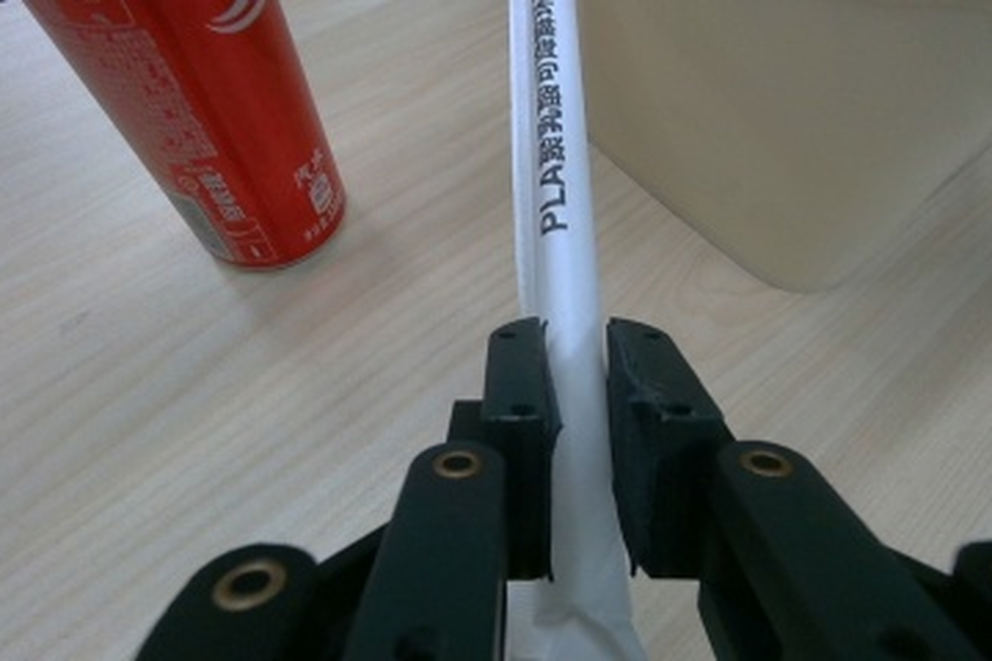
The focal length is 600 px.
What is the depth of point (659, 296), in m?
0.222
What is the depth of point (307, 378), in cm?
20.2
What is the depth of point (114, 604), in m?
0.167
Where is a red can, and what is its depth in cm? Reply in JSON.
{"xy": [186, 64], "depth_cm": 14.5}
